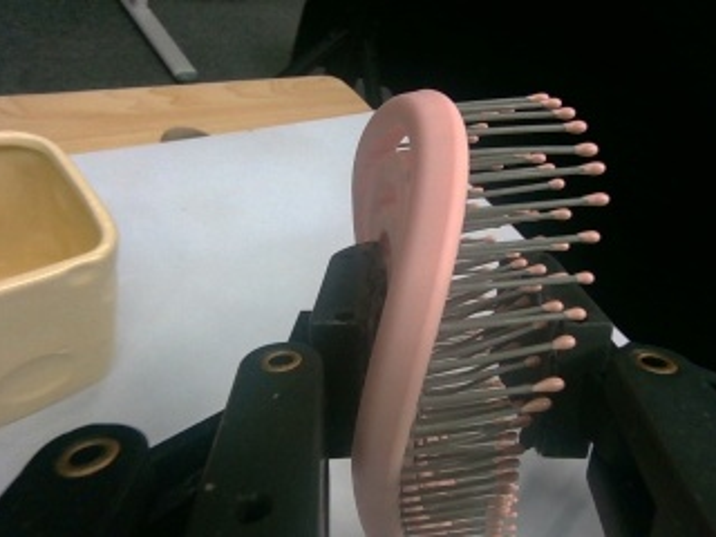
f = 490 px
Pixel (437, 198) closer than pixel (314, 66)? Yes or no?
yes

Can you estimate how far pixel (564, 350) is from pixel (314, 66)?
154.4cm

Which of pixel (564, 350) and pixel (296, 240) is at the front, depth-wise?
pixel (564, 350)

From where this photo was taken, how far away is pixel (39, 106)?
41.2cm

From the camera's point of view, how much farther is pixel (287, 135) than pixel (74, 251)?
22.2cm

